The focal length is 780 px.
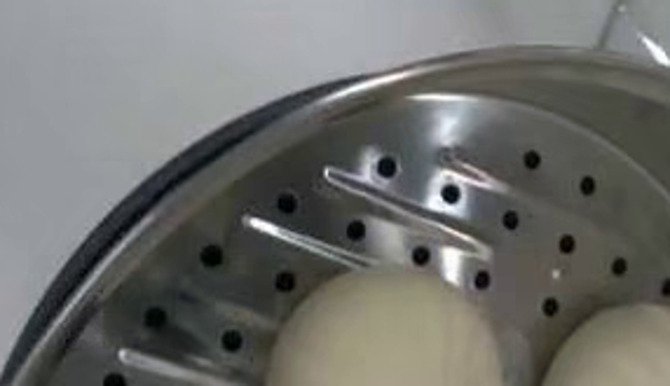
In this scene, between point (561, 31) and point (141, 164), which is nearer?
point (141, 164)

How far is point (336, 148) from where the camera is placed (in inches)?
9.73

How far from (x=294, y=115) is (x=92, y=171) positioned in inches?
9.04

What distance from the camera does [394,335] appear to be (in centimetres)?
23.6

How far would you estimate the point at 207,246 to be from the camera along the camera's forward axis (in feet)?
0.785

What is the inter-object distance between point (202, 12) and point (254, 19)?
2.5 centimetres

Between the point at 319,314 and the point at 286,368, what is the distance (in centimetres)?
2.0

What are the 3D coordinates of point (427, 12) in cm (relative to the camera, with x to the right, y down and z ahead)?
(5.0, -9.7, 42.0)

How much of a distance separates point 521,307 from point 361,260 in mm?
62

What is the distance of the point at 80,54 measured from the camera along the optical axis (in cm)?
37.4

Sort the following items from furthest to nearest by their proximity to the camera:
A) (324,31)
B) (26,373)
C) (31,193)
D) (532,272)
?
(324,31), (31,193), (532,272), (26,373)

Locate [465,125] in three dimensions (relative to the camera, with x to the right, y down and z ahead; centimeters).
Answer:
(4.4, -2.2, 25.9)

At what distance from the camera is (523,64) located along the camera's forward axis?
0.189 m

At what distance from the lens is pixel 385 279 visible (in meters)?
0.249

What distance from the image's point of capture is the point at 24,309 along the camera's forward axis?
0.369 metres

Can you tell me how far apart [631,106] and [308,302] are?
0.112 meters

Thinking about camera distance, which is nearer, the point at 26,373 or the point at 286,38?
the point at 26,373

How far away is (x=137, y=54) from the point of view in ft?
1.249

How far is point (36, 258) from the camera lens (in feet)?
1.215

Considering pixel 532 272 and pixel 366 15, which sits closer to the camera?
pixel 532 272

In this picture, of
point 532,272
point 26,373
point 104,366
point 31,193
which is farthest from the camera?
point 31,193

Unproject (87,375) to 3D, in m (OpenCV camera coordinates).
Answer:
(-0.071, 0.053, 0.226)

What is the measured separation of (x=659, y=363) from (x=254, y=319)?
0.139 metres
